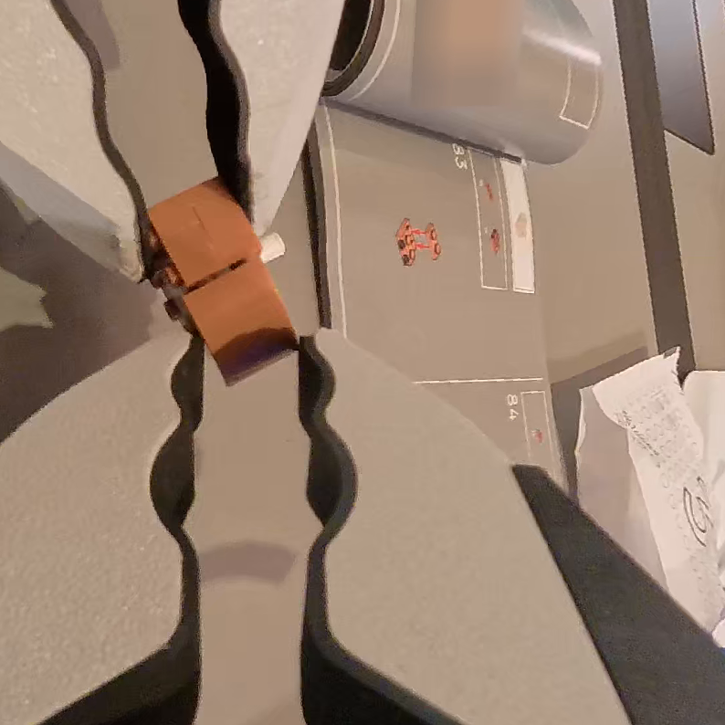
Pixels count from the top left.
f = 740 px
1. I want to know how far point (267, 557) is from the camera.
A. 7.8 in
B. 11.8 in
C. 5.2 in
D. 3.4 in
A
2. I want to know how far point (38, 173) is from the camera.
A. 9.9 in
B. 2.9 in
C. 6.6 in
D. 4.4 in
D
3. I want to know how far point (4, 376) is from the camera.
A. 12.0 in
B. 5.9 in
B
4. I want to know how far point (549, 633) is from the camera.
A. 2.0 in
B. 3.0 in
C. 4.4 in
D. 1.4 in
B
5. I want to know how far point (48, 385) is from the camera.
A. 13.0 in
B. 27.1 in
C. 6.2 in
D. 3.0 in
C
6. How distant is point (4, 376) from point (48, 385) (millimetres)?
10 mm
